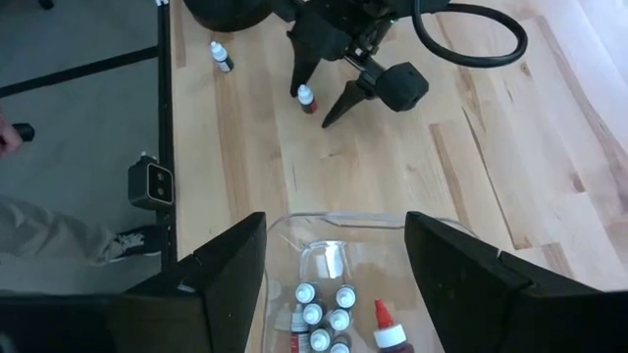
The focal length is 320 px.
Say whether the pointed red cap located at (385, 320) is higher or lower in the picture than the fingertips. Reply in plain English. The pointed red cap located at (385, 320) is lower in the picture.
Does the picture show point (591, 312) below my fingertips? Yes.
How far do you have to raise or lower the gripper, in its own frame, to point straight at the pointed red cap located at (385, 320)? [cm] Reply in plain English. The up/down move of the end effector in its own frame that lines it up with the pointed red cap located at (385, 320) is 17.5 cm down.
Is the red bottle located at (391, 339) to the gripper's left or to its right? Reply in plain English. The side of the gripper that the red bottle located at (391, 339) is on is the right.
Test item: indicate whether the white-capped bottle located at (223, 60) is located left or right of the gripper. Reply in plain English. To grasp the white-capped bottle located at (223, 60), the jaws have to slide left.
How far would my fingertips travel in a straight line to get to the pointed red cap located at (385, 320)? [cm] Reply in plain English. The pointed red cap located at (385, 320) sits 22.7 cm from the gripper's fingertips.
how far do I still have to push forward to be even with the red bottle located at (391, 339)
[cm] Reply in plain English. The forward offset of the red bottle located at (391, 339) from the gripper's fingertips along the gripper's pointing direction is 11.7 cm.
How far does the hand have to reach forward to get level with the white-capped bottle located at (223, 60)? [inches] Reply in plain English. To be level with the white-capped bottle located at (223, 60), the gripper must still advance 13.7 in.
